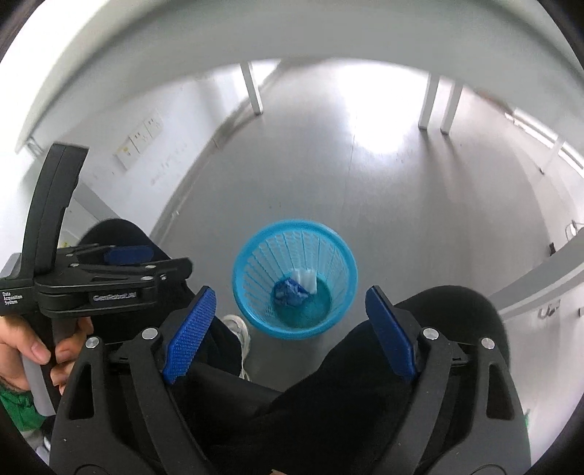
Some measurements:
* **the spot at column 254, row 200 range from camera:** 902 mm
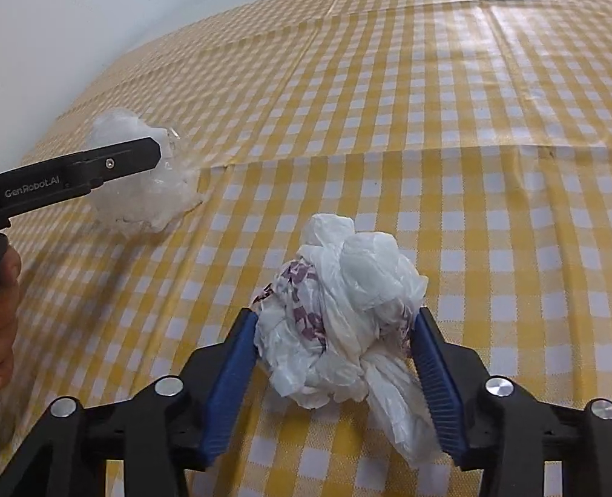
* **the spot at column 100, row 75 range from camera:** 692 mm
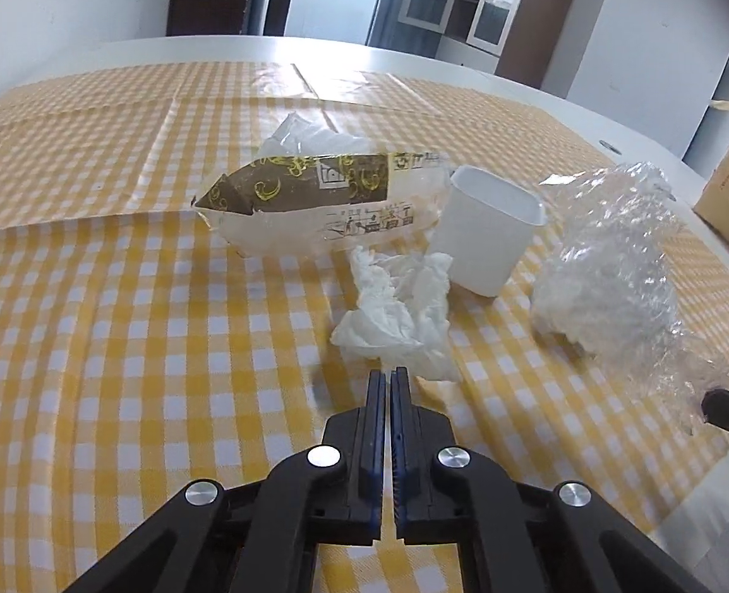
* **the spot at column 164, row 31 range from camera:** 1604 mm
